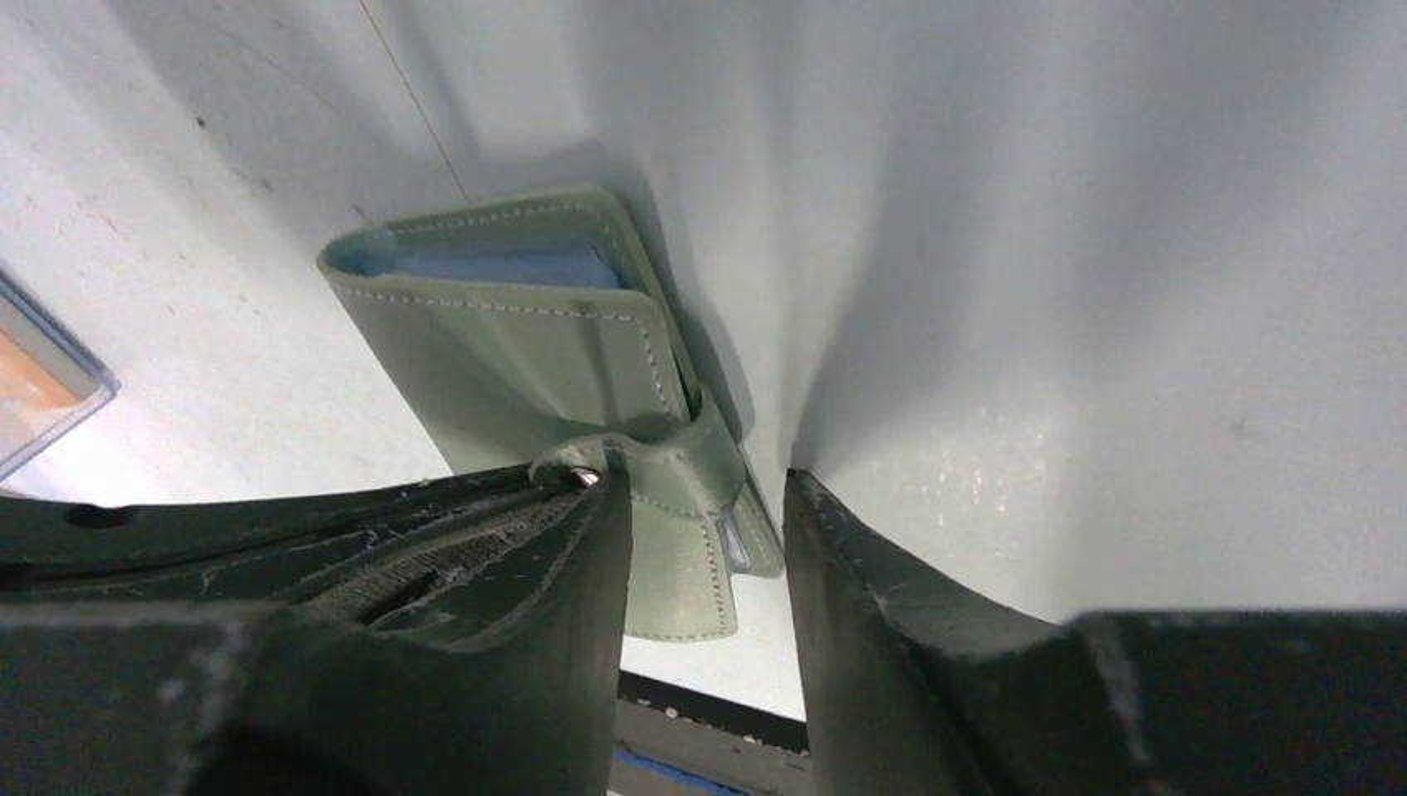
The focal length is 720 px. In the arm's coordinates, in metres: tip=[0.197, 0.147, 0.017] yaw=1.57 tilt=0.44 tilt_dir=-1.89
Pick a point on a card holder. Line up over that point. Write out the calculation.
Card holder: pixel (500, 294)
Spot straight below the gripper: (706, 483)
Gap right in the picture ≈ -0.035 m
Gap up in the picture ≈ 0.044 m
Picture right, in the arm's axes = (cos(yaw), sin(yaw)) = (cos(1.57), sin(1.57)) = (0.001, 1.000)
Picture up, in the arm's axes = (-sin(yaw), cos(yaw)) = (-1.000, 0.001)
Move = gap right * picture right + gap up * picture up = -0.035 * (0.001, 1.000) + 0.044 * (-1.000, 0.001) = (-0.044, -0.035) m
Goal = tip + move = (0.197, 0.147) + (-0.044, -0.035) = (0.153, 0.112) m
Distance to move = sqrt((-0.044)^2 + (-0.035)^2) = 0.056 m
Lined up before moving (within 0.02 m)? 0.056 >= 0.02, so no
